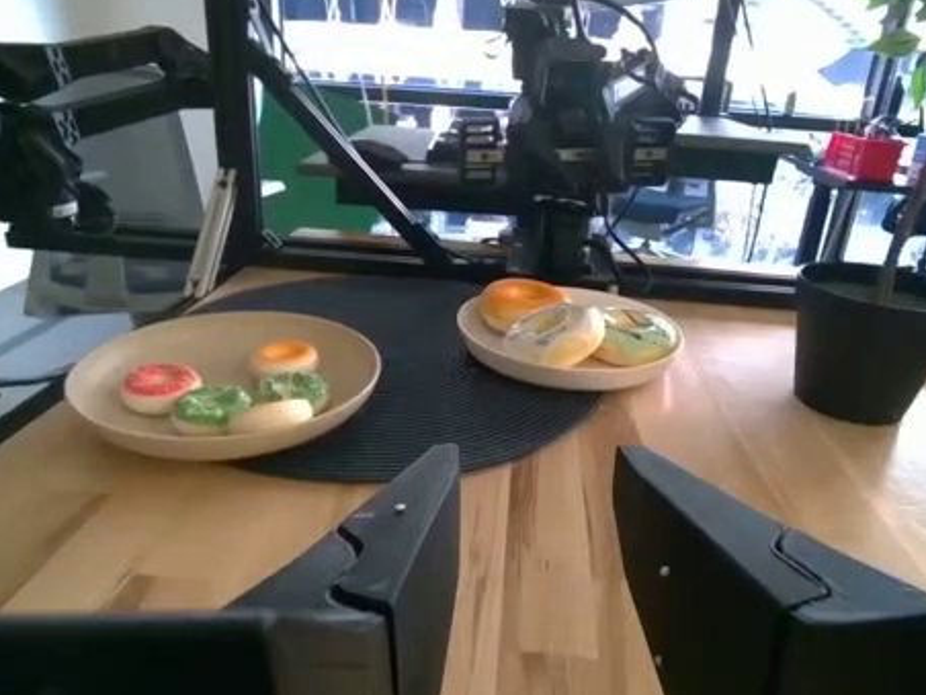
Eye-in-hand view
What is the depth value of the green-iced donut seen at 212,404? Answer in millimetres. Leave out the unit. Answer: 407
What is the depth value of the plate seen at 212,341? Answer in millimetres. Leave out the unit. Answer: 502
Is the gripper currently to the right of the green-iced donut seen at 212,404, so that it must move left? Write 1 for yes and 0 for no. Answer: 1
How far left or right of the fingertips is the plate seen at 212,341? Answer in millimetres. Leave out the unit. Positive means right. Answer: -216
